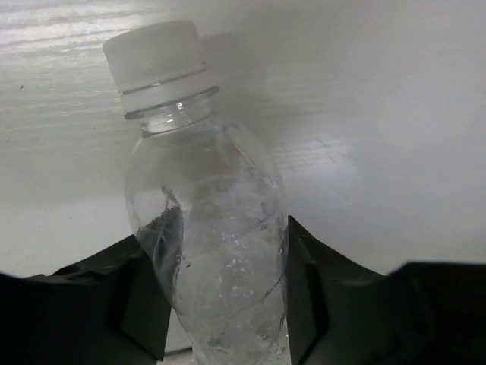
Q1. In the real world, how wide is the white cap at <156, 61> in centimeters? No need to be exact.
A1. 5

